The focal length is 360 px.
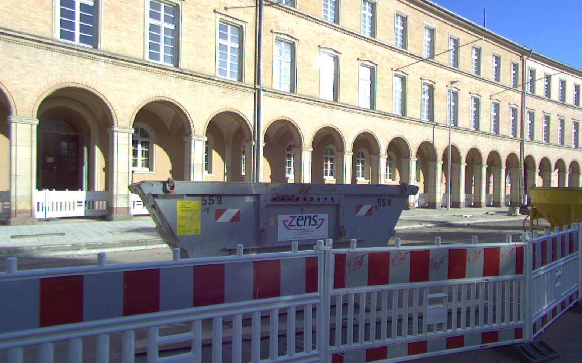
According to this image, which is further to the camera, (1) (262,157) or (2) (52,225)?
(1) (262,157)

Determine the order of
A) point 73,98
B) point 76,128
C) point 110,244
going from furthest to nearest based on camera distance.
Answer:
point 76,128 → point 73,98 → point 110,244

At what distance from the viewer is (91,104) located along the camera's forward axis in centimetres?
1556

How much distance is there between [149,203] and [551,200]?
8621 millimetres

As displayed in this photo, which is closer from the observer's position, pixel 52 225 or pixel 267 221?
pixel 267 221

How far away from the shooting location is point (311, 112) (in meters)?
19.5

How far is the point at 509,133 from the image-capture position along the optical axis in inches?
1306

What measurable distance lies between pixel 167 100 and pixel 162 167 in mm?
4044

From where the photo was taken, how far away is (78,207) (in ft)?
44.4

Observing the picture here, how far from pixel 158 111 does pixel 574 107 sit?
141ft

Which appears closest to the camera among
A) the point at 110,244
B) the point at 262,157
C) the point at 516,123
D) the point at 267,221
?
the point at 267,221

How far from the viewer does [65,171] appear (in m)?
17.1

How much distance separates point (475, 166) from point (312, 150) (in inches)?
601

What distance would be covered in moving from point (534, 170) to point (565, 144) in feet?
22.5

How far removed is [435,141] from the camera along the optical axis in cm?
2652

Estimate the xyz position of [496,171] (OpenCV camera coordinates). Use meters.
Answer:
(17.75, -0.87, 31.93)

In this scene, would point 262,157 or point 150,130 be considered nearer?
point 150,130

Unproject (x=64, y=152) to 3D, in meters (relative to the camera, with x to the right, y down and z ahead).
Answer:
(-12.01, -1.47, 18.96)

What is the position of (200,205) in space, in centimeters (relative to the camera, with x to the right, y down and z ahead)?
(-97, 25, 388)

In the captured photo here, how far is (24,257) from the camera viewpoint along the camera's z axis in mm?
7907

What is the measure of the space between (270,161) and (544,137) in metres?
30.3

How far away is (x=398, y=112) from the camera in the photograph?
79.7ft

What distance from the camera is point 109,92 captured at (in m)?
13.3
